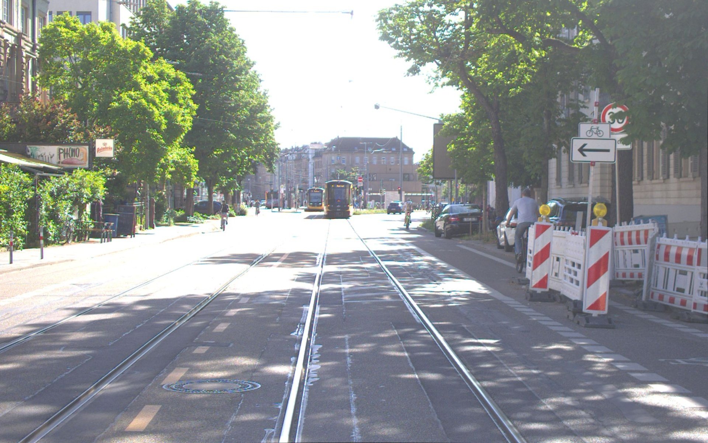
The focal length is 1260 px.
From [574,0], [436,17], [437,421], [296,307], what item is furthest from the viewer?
[436,17]

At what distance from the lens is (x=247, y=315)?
16265 mm

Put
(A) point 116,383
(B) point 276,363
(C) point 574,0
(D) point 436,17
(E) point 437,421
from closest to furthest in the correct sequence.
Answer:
(E) point 437,421 < (A) point 116,383 < (B) point 276,363 < (C) point 574,0 < (D) point 436,17

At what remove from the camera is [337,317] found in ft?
53.6

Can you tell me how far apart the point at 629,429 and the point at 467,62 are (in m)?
34.1

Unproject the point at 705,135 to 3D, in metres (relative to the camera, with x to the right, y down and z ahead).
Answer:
(5.70, -1.31, 20.37)

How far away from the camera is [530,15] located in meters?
27.0

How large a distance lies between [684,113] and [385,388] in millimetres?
11437

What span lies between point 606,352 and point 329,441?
551 centimetres

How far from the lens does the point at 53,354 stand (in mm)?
12312

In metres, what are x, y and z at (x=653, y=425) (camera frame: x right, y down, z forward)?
(2.07, 1.41, 8.65)

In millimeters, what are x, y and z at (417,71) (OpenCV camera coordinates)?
(2353, -5129, 44926)

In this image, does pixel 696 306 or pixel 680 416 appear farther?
pixel 696 306

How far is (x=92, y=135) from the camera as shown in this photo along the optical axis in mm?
54155

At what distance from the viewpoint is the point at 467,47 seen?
1689 inches

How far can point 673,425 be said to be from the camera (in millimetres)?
8749

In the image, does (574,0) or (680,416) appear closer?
(680,416)

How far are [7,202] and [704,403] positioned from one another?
30.7 meters

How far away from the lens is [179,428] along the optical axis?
836cm

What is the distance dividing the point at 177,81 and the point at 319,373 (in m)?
52.8

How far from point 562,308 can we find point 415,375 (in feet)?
25.5

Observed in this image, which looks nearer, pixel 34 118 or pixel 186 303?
pixel 186 303

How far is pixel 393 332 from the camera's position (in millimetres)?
14528
